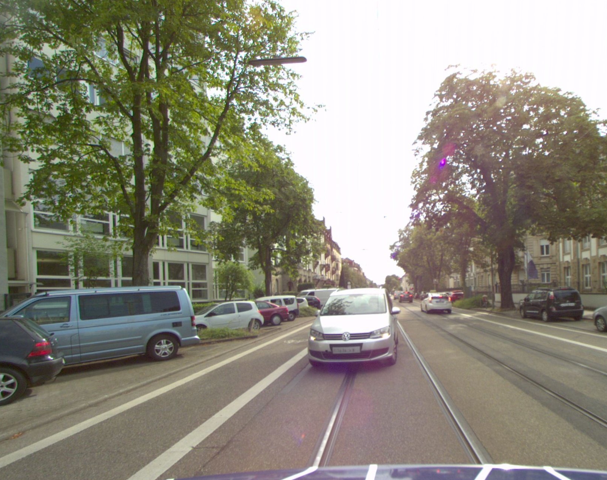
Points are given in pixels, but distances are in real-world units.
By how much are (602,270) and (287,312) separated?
26.6 metres

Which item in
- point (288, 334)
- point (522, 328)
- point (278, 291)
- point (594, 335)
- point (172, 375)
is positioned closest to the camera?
point (172, 375)

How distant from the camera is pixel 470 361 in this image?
274 inches

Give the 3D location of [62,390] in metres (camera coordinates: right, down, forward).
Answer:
(-4.72, 3.08, 7.59)

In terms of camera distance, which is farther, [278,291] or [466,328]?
[278,291]

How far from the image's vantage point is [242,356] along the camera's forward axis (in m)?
10.0

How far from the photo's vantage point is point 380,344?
6.28 metres

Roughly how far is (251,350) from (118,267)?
45.9 feet

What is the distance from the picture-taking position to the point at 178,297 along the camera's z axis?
994cm

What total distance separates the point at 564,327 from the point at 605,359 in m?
7.61

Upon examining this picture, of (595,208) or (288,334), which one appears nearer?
(288,334)

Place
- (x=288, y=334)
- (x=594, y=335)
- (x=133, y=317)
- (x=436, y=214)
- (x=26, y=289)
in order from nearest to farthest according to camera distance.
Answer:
(x=133, y=317) → (x=594, y=335) → (x=288, y=334) → (x=26, y=289) → (x=436, y=214)

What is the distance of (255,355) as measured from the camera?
32.8ft

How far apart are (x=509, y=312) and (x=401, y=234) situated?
4978 centimetres

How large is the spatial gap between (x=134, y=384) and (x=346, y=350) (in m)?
4.42

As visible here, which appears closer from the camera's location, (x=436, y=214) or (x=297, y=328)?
(x=297, y=328)

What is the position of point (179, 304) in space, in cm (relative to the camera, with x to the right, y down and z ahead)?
(-321, 180, 986)

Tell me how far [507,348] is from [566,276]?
29.9 metres

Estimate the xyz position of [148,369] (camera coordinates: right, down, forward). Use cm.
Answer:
(-378, 330, 914)

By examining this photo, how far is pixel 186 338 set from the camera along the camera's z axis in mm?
9691

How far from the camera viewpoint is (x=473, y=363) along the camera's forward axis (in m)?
6.72

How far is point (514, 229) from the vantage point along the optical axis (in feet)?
72.7

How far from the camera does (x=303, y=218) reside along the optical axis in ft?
81.2
